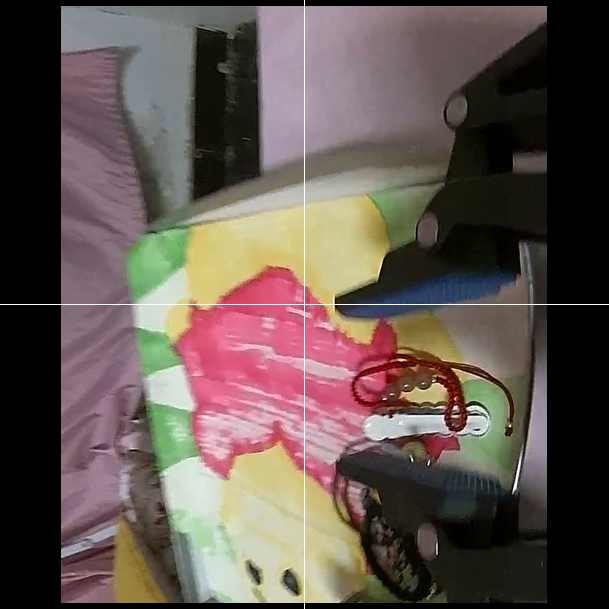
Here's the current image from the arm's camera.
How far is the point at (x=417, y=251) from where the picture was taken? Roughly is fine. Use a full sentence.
The image puts the point at (x=417, y=251) at a depth of 9 cm.
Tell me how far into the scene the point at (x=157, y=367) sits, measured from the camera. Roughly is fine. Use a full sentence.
Judging by eye, the point at (x=157, y=367) is 29 cm from the camera.
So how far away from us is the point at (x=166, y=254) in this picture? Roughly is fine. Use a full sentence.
The depth at the point at (x=166, y=254) is 28 cm.
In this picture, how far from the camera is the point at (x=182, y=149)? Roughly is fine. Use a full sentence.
The point at (x=182, y=149) sits 130 cm from the camera.
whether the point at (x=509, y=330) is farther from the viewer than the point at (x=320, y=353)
No.
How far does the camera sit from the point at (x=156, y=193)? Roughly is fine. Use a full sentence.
Looking through the camera, the point at (x=156, y=193) is about 125 cm away.
